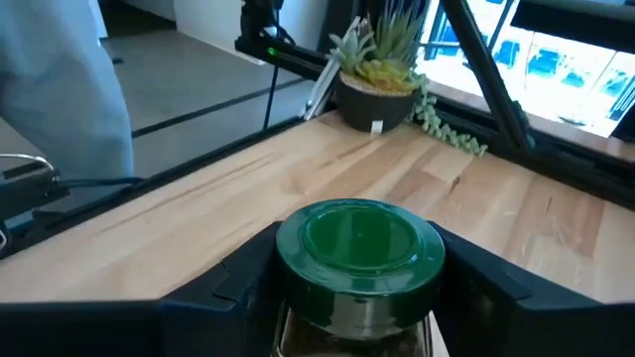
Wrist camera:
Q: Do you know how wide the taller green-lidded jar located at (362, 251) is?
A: 3.9 cm
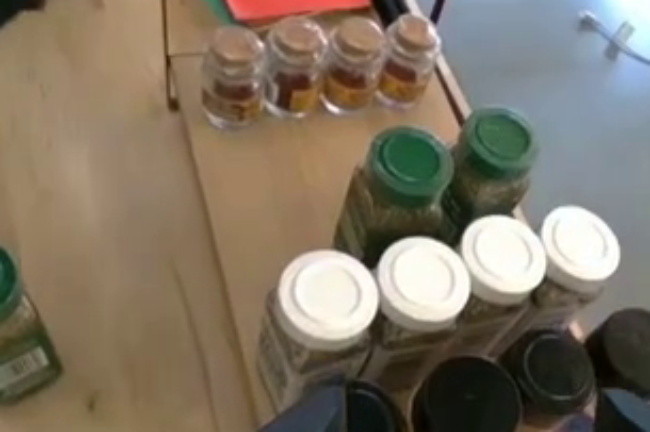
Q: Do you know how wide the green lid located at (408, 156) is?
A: 4.3 cm
